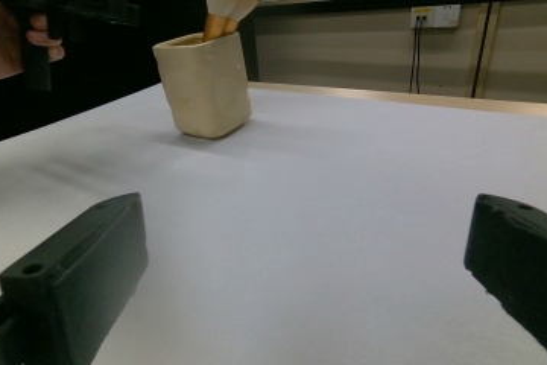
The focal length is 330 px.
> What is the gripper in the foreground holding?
Nothing; its jaws are empty.
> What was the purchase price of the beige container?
The photo cannot show that.
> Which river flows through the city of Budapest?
The Danube.
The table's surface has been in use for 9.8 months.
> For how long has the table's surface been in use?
The table's surface has been in use for 9.8 months.
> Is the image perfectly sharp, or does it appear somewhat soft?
Somewhat soft.
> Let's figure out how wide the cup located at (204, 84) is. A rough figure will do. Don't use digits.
Ten centimetres
